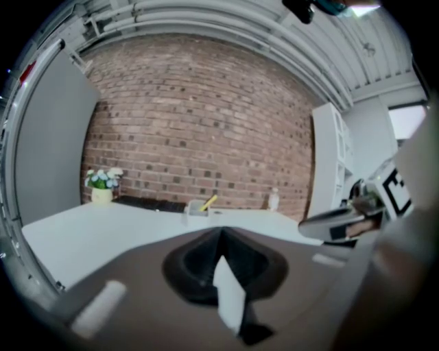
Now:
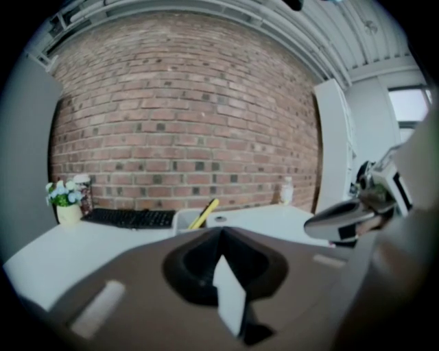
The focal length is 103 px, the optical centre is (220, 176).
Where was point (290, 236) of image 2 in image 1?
[265, 228]
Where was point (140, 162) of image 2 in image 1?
[166, 166]
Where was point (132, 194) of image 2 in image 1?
[156, 188]
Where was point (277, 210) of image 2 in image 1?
[264, 214]
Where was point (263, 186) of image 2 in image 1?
[254, 193]
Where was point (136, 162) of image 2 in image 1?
[163, 166]
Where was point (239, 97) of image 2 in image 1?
[241, 124]
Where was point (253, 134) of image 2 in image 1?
[249, 153]
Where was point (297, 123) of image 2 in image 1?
[290, 144]
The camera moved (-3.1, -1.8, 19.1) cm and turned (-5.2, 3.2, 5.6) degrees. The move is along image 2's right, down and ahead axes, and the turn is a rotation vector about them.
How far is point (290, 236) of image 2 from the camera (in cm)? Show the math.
In image 1: (265, 228)
Lens distortion: too large to triangulate
Depth by eye ≈ 29.5 cm
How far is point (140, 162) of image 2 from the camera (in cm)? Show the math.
In image 1: (166, 166)
Lens distortion: too large to triangulate
Depth by eye ≈ 38.2 cm
